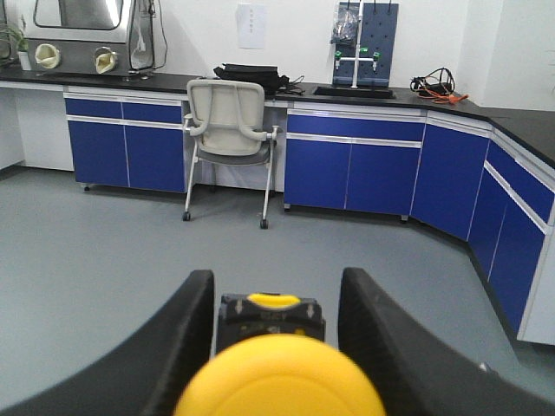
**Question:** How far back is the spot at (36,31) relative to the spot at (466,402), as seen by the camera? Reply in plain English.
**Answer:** Close to 2.77 meters.

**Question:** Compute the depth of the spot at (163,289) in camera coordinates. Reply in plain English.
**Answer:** Its depth is about 1.95 meters.

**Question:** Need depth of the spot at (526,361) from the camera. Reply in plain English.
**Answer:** 1.62 meters, roughly.

